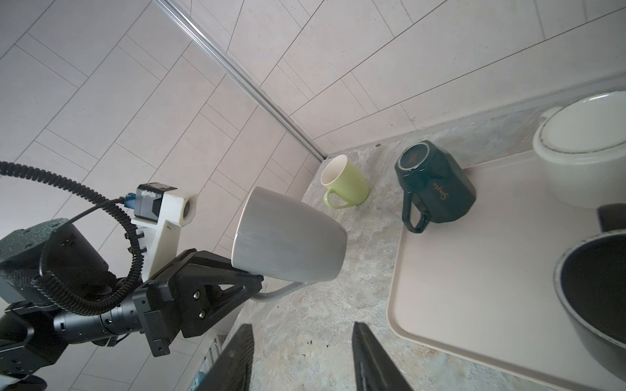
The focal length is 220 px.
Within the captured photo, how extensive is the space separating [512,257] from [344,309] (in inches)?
10.82

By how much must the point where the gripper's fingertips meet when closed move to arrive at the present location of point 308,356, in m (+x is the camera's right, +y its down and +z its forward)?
(0.011, 0.228, 0.344)

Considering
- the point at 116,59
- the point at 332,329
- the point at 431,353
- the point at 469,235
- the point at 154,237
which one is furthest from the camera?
the point at 116,59

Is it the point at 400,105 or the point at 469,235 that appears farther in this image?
the point at 400,105

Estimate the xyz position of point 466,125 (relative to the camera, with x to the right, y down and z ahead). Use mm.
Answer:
(335, -157, 449)

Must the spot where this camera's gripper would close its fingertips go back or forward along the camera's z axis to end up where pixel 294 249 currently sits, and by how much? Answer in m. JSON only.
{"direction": "forward", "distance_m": 0.109}

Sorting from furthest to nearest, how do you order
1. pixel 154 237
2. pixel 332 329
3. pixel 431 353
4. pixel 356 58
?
1. pixel 356 58
2. pixel 332 329
3. pixel 431 353
4. pixel 154 237

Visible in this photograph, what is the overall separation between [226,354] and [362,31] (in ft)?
1.76

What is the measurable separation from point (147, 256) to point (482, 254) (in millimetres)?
415

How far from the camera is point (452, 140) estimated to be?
0.46 meters

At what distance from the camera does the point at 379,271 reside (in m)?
0.42

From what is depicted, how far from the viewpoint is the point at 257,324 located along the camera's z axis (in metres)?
0.64

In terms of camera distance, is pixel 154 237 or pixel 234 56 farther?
pixel 234 56

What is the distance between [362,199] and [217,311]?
0.42 metres

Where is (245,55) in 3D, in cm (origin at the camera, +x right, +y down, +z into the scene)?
(-17.4, -43.1, 66.5)

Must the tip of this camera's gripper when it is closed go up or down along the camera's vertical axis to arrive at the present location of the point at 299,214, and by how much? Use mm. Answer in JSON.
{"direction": "up", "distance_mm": 44}

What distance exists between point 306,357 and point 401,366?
0.20 metres

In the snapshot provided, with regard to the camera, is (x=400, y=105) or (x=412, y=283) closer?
(x=412, y=283)

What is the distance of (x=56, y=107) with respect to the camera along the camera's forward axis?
1.865 feet

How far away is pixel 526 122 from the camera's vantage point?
1.181 ft

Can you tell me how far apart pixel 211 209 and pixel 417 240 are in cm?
64.3

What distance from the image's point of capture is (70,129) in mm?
584

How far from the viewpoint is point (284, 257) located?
0.665ft

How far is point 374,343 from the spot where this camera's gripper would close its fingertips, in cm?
3.0

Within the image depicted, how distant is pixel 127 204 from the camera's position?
220 millimetres

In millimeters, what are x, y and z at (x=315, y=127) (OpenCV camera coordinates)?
(43, -264, 775)

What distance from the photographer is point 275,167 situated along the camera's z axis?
2.820 ft
